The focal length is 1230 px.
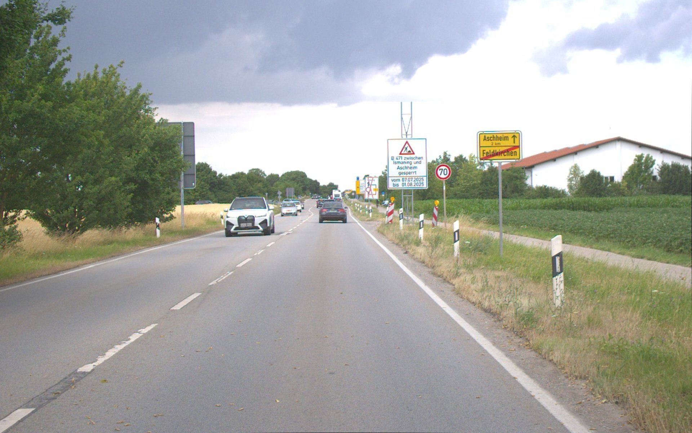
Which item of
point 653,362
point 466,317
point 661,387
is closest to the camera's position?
point 661,387

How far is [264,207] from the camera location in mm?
53668

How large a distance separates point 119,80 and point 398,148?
64.4 feet

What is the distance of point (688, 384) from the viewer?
31.4 feet

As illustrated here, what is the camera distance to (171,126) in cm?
5506

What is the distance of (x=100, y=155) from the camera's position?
141ft

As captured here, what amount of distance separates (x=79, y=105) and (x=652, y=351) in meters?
27.9

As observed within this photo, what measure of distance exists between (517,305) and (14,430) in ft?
29.6

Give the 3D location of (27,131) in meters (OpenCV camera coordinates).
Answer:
(-8.82, -2.21, 34.40)

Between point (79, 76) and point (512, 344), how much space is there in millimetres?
25447

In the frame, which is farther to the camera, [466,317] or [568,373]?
[466,317]

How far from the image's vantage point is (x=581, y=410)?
29.6 feet

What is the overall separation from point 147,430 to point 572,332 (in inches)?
237

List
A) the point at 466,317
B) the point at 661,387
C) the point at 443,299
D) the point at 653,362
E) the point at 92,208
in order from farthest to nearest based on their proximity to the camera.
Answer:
the point at 92,208
the point at 443,299
the point at 466,317
the point at 653,362
the point at 661,387

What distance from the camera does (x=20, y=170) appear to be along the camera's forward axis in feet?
116

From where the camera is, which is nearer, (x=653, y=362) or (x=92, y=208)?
(x=653, y=362)

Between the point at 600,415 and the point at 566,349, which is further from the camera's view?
the point at 566,349

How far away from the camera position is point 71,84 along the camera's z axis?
114ft

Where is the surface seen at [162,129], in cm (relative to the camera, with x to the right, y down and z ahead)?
(-785, -354, 5345)

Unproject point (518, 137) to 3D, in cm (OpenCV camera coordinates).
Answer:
(383, -162, 2706)

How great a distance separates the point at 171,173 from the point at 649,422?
4632 cm

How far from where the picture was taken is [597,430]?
8.20 meters

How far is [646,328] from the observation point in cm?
1368
